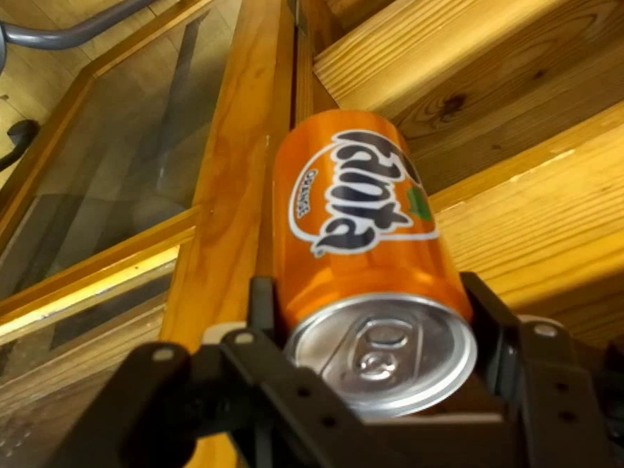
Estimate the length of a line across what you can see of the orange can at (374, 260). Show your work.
Actual span ≈ 5.3 cm
Endpoints: (276, 298), (440, 235)
Span in the image = √((440 - 276)² + (298 - 235)²) = 176 px
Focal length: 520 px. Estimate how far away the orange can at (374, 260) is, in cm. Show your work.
Depth = focal length · actual span / span in the image = 520 · 5.3 / 176 = 15.7 cm
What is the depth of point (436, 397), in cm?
15.0
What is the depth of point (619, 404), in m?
0.115
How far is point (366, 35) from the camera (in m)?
0.604
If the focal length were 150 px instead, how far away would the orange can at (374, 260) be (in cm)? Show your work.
Depth = focal length · actual span / span in the image = 150 · 5.3 / 176 = 4.5 cm
